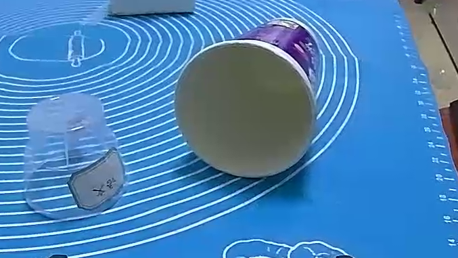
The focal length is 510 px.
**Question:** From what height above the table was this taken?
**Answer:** The camera is at 18.6 cm.

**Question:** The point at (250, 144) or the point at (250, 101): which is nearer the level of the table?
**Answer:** It's the point at (250, 144).

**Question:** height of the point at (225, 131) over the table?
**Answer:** Its height is 2.9 cm.

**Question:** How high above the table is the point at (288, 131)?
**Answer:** Its height is 3.5 cm.

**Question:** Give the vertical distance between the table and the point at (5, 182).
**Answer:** Its height is 0.0 cm.

